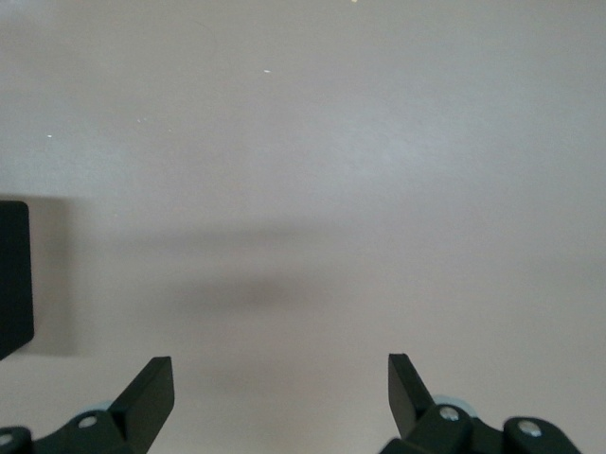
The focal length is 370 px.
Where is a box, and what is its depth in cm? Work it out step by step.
Pixel: (12, 274)
Edge pixels: (17, 200), (17, 349)
Apparent span = 349 - 200 = 149 px
Actual span ~ 22.2 cm
Distance = focal length * actual span / apparent span = 370 * 22.2 / 149 = 55.1 cm
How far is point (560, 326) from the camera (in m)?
0.52
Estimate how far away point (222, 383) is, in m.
0.56
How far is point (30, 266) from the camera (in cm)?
55.3
